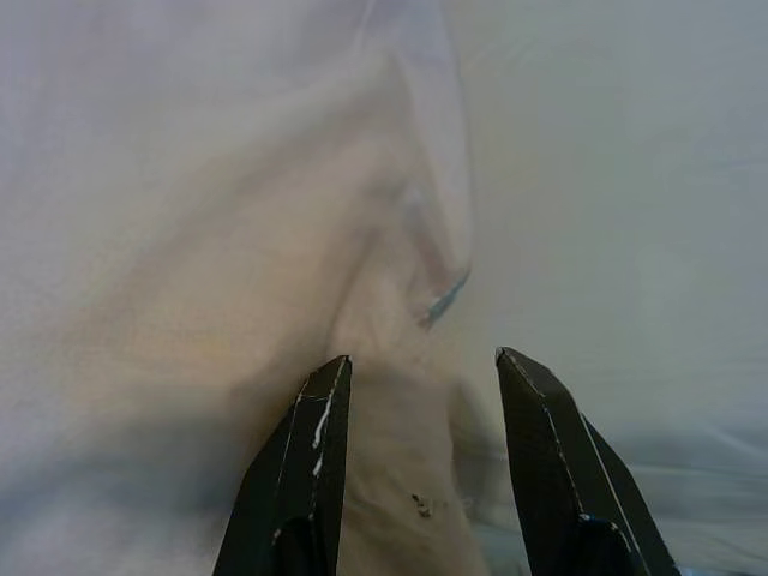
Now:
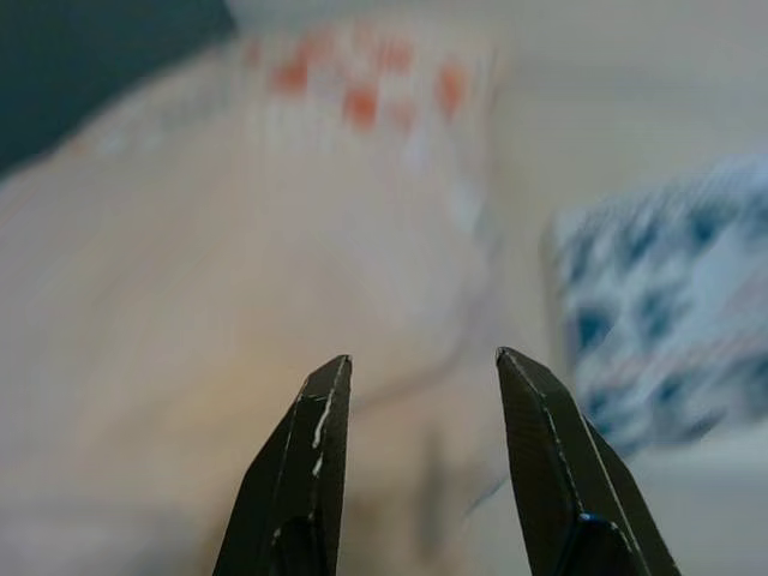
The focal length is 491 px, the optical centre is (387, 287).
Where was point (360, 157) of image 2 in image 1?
out of view
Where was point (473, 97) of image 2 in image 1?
out of view
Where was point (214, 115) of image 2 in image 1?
out of view
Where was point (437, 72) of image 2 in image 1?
out of view
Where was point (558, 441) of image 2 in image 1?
on the gripper
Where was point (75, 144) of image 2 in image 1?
out of view
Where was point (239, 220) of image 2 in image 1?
out of view
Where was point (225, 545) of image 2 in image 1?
on the gripper
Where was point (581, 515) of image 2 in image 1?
on the gripper
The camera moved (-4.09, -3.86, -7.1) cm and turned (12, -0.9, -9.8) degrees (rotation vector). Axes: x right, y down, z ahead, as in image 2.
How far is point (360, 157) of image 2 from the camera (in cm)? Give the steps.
Same point in image 1: out of view, so can't triangulate
Depth ≈ 23.5 cm
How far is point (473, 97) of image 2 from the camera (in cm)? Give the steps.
Same point in image 1: out of view, so can't triangulate
Depth ≈ 32.2 cm
